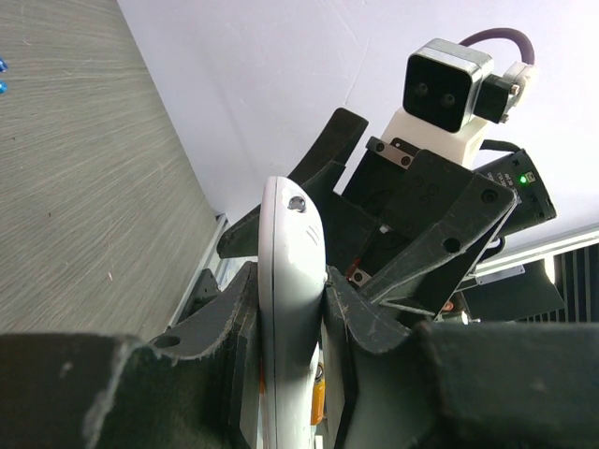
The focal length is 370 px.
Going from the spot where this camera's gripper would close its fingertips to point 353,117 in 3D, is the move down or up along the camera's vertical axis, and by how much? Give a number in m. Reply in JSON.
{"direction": "up", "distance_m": 0.086}

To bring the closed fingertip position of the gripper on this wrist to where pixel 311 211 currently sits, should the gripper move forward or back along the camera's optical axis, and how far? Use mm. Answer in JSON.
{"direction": "back", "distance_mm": 42}

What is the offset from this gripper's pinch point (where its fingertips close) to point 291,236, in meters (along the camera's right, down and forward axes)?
(0.001, -0.016, -0.052)

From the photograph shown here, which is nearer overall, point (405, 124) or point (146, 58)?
point (405, 124)

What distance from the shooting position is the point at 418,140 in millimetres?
230

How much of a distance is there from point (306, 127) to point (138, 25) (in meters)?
0.33

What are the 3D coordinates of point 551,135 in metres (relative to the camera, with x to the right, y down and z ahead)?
(0.481, -0.175, 0.695)

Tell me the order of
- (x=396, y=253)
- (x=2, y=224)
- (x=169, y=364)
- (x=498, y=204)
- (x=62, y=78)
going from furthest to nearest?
1. (x=62, y=78)
2. (x=2, y=224)
3. (x=396, y=253)
4. (x=498, y=204)
5. (x=169, y=364)

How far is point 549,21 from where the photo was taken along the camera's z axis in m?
0.61

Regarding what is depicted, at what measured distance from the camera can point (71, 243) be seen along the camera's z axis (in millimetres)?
317

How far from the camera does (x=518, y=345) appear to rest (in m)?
0.03

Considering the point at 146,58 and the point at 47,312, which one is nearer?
the point at 47,312

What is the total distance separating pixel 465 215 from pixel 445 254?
0.95 inches

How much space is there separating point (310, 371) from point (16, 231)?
0.873 feet

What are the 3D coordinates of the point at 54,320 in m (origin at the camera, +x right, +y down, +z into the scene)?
(-0.187, 0.071, 0.276)

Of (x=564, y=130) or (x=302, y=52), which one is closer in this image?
(x=302, y=52)

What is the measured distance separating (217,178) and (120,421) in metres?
0.70

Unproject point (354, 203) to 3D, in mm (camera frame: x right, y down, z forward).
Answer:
(35, -15, 242)

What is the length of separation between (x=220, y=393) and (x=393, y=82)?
67.9 centimetres

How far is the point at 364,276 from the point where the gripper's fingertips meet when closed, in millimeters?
97

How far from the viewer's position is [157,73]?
2.060 feet

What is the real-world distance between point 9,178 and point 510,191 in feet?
1.11

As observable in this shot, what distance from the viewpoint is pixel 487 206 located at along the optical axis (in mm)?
181

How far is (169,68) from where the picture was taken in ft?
2.06

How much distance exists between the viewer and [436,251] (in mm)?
177

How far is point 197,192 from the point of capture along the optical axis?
66.3 cm

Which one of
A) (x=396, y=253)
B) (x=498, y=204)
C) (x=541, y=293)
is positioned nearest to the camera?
(x=498, y=204)
